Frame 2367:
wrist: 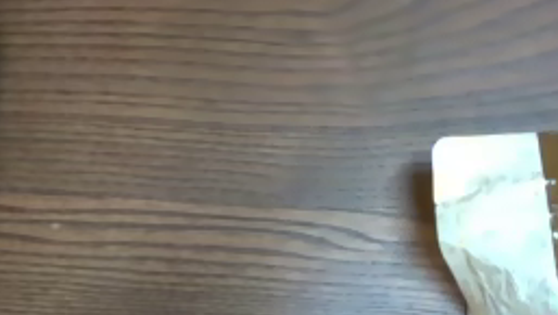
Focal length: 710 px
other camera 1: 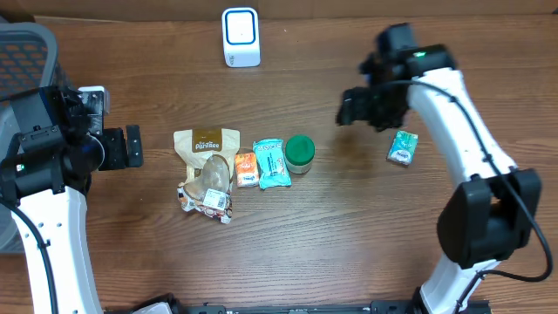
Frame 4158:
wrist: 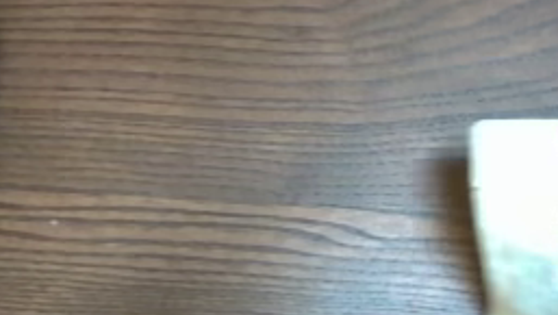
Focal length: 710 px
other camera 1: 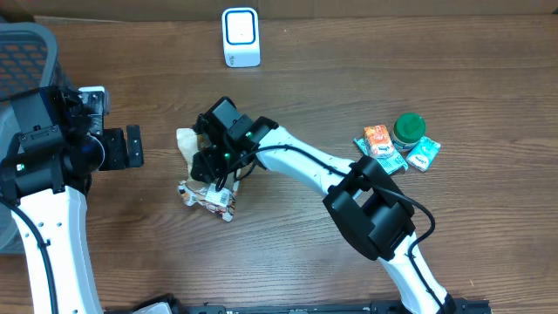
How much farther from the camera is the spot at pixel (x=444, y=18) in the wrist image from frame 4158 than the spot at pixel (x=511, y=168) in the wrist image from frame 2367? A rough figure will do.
7 cm

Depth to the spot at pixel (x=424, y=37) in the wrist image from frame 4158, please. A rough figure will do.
~35 cm

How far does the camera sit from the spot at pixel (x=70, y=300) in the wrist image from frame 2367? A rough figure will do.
~32 cm

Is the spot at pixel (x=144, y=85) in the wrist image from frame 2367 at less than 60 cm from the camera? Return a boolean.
true

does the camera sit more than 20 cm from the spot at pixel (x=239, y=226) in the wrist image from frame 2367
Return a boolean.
true

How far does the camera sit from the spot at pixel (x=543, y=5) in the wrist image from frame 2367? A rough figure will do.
~35 cm

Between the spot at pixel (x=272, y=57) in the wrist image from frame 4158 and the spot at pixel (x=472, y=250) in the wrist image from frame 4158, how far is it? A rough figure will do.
~13 cm

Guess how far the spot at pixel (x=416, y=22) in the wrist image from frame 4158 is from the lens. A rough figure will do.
~35 cm

